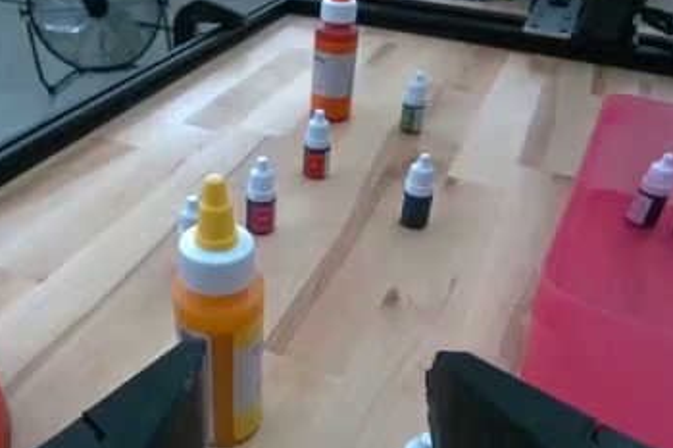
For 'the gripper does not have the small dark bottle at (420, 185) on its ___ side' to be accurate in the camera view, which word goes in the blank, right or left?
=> Left
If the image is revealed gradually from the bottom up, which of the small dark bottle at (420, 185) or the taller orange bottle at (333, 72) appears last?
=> The taller orange bottle
